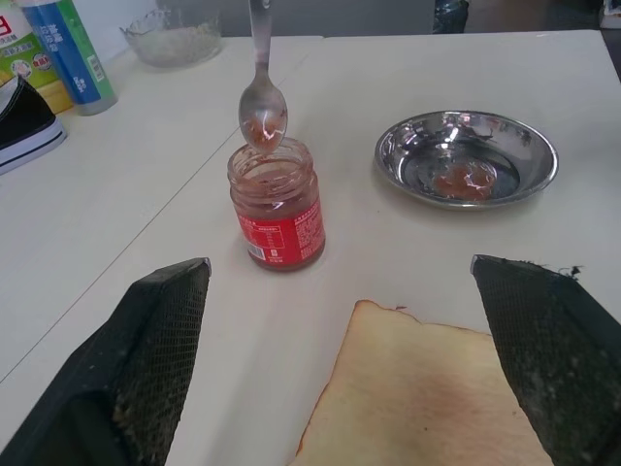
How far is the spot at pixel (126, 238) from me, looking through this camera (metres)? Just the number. 0.32
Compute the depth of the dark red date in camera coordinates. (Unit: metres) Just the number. not found
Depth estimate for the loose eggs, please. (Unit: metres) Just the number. no loose eggs visible
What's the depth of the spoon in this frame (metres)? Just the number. 0.21
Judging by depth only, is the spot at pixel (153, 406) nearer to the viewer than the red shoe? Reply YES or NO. not in frame
